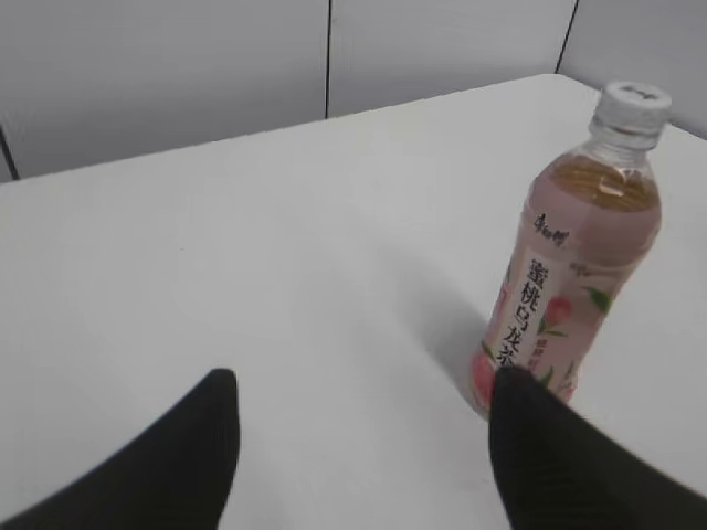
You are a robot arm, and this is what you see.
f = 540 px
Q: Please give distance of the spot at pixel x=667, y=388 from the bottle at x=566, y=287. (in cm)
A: 15.8 cm
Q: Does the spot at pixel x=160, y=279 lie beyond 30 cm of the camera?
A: yes
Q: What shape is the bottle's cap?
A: The cap is round, like a short cylinder.
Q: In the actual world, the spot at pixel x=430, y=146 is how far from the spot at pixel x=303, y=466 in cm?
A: 41.4 cm
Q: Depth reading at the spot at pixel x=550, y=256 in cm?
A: 27.0 cm
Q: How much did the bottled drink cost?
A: Can't tell from the photo.
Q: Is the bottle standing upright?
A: Yes, it's upright.
